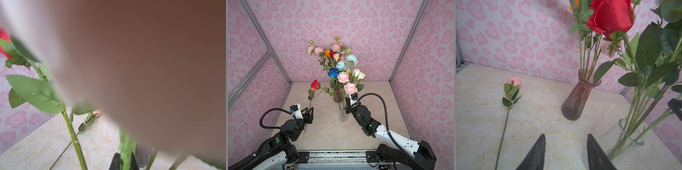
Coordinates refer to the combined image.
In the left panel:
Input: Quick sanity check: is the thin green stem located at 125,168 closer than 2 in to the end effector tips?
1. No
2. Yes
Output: 2.
